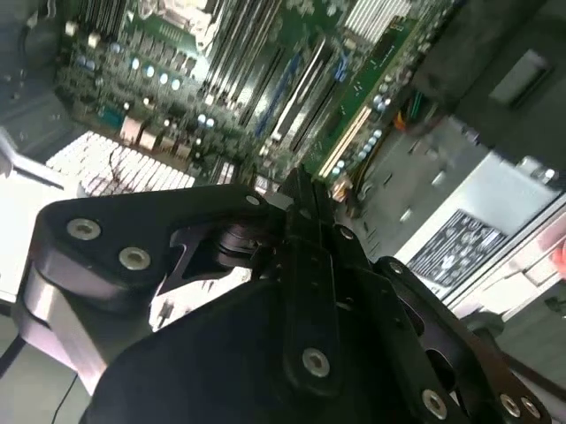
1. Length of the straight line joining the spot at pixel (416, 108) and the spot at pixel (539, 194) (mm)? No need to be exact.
About 127mm.
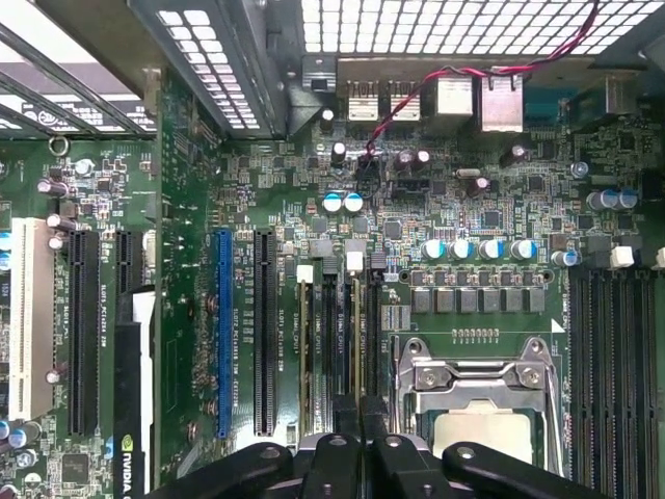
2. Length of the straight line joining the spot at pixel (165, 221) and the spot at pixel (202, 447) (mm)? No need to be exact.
About 88mm.
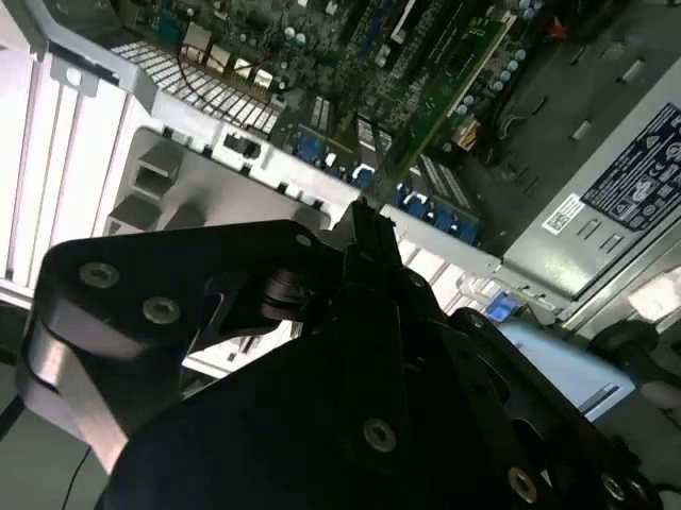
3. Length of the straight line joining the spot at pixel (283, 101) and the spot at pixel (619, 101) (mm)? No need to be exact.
About 232mm.
